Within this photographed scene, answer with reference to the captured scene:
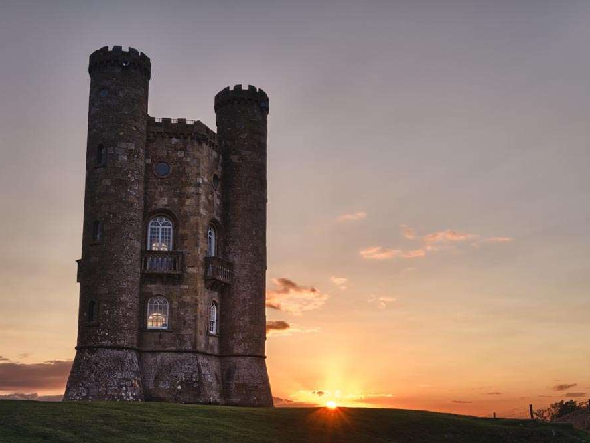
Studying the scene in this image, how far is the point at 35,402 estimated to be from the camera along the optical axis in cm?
3289

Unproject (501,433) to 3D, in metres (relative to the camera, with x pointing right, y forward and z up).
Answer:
(11.95, 41.18, -12.27)

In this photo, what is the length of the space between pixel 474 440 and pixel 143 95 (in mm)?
30356

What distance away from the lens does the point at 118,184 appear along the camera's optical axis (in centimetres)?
4584

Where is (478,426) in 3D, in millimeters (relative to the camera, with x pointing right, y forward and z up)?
(10674, 41410, -11955)

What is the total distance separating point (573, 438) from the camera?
43.2 meters

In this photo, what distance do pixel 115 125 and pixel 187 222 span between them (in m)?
8.08

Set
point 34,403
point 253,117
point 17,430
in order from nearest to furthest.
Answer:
1. point 17,430
2. point 34,403
3. point 253,117

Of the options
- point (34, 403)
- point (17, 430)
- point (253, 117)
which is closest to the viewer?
point (17, 430)

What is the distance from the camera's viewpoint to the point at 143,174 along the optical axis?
156ft

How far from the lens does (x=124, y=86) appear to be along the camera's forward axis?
47.4m

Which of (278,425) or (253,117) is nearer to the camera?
(278,425)

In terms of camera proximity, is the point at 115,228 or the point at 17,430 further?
the point at 115,228

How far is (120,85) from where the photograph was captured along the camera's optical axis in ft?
155

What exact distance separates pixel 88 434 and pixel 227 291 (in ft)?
82.3

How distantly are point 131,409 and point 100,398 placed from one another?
8.52 meters

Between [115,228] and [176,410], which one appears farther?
[115,228]

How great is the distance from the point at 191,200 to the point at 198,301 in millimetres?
6938

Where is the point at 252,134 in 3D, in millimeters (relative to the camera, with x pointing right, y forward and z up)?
(-3298, 54833, 6742)

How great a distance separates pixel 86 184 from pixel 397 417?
24.8m

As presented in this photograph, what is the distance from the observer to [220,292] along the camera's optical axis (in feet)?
169

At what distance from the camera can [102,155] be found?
46.6 meters

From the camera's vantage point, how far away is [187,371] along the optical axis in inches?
1821
